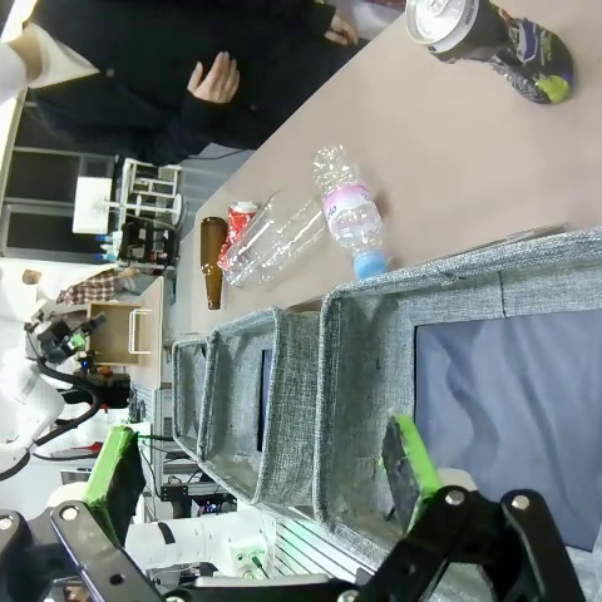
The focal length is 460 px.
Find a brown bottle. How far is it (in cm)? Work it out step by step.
Pixel: (213, 226)
Edge pixels: (213, 217), (213, 309)
Size in the image = 309 - 217 = 92 px
Real size ~ 19.3 cm
Distance from the camera = focal length * real size / size in the image = 460 * 19.3 / 92 = 96.5 cm
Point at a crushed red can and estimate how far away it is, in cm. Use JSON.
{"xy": [243, 210], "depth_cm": 80.0}
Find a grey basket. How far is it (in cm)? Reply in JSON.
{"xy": [576, 270], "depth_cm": 24.2}
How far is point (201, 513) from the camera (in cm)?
245.7
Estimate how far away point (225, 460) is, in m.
0.68
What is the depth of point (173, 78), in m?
0.76
